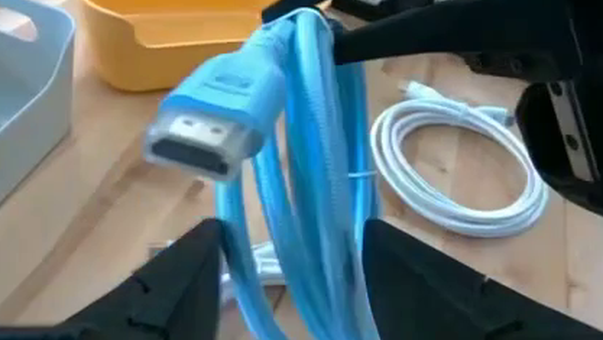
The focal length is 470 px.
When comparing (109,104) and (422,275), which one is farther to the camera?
(109,104)

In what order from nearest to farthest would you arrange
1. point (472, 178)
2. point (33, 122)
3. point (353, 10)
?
point (33, 122)
point (472, 178)
point (353, 10)

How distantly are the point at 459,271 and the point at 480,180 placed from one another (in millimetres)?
342

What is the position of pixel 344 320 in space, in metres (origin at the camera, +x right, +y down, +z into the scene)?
(0.010, 0.037, 0.119)

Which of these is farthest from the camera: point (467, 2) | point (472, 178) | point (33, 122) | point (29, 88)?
point (472, 178)

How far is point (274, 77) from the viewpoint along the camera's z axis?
95mm

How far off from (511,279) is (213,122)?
1.008 feet

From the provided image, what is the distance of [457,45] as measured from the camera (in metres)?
0.140

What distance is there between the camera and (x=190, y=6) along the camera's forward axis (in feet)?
1.511

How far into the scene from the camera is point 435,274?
0.258ft

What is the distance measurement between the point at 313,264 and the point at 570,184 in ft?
0.352

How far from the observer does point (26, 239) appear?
0.258 metres

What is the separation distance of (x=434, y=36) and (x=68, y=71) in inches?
9.48

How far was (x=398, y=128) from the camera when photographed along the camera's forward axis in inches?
15.58

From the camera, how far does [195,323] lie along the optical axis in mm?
73

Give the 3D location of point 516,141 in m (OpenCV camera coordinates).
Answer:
(0.185, -0.026, 0.424)

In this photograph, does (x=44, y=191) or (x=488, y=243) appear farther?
(x=488, y=243)

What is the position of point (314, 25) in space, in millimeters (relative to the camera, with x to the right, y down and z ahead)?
(3, -40, 130)

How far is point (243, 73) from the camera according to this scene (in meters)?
0.092

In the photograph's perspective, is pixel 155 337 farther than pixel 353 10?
No

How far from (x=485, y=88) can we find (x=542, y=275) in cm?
22.7

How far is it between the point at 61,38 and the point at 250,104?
0.262 metres

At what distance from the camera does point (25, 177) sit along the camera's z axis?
28.7 cm
